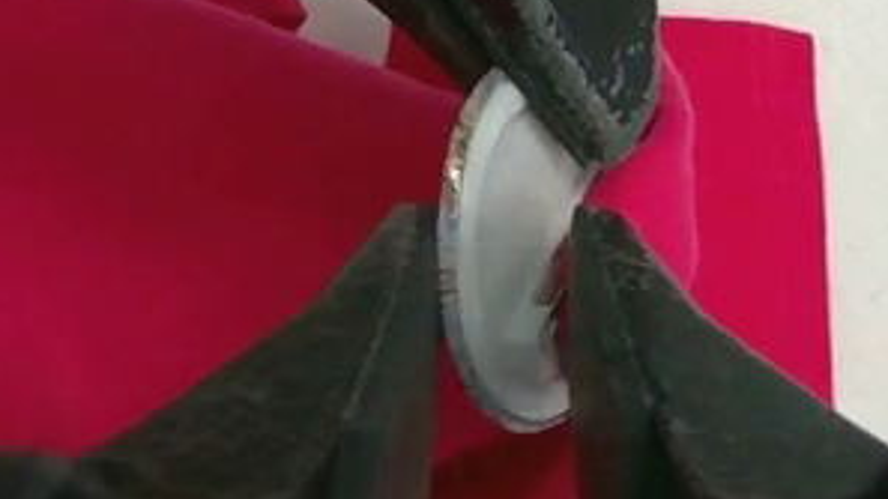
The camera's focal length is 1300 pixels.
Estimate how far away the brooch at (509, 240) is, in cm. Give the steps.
Physical span ≈ 3.5 cm
Endpoints: (493, 417), (523, 93)
Apparent span = √((523 - 493)² + (417 - 93)²) = 325 px
Depth = focal length · physical span / apparent span = 1300 · 3.5 / 325 = 14.0 cm
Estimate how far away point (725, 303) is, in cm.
33.1
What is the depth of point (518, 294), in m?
0.142
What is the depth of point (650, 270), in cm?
11.8
